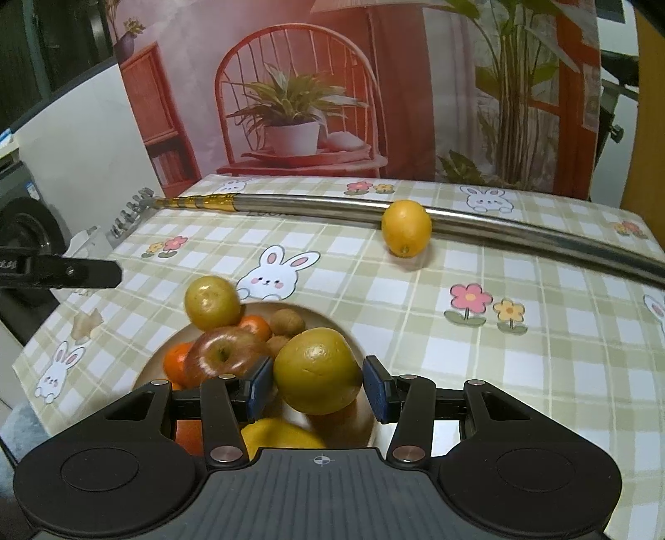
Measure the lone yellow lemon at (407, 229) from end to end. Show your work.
Actual span ≈ 5.3 cm
Edges: (381, 229), (432, 229)
Span in the image = 432 - 381 = 51 px
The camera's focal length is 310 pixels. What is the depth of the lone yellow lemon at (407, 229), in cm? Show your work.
Depth = focal length × actual span / span in the image = 310 × 5.3 / 51 = 32.2 cm
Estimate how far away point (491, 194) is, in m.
0.412
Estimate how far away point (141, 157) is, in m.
1.087
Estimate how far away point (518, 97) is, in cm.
44.3
